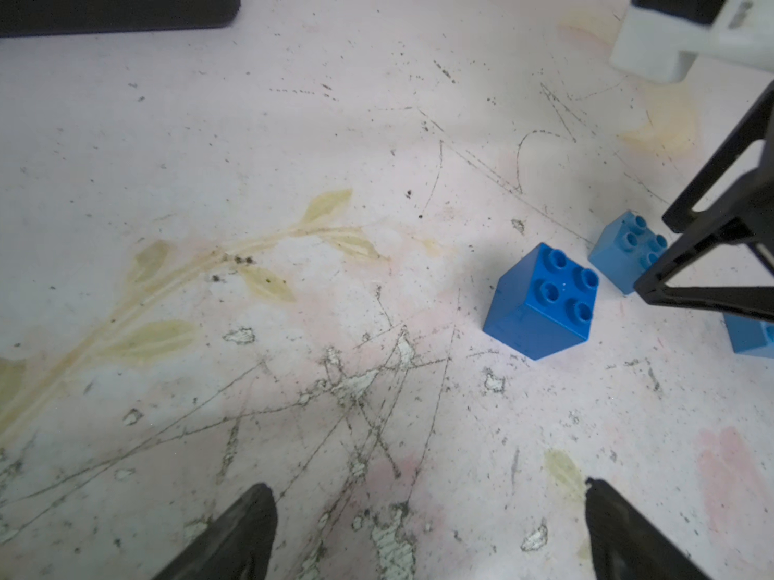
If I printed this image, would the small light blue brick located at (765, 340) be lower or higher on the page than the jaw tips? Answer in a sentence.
The small light blue brick located at (765, 340) is higher in the image.
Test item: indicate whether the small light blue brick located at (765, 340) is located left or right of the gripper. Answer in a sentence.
Horizontally, the small light blue brick located at (765, 340) is offset from the gripper to the right.
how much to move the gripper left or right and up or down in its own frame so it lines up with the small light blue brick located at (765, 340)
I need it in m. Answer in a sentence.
The sideways and vertical offset from the gripper's axis to the small light blue brick located at (765, 340) is 0.203 m right and 0.026 m down.
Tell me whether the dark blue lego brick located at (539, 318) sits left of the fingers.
no
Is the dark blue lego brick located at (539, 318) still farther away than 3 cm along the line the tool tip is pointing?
yes
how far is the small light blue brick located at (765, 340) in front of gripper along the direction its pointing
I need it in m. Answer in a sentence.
The gripper's remaining advance to be level with the small light blue brick located at (765, 340) is 0.118 m.
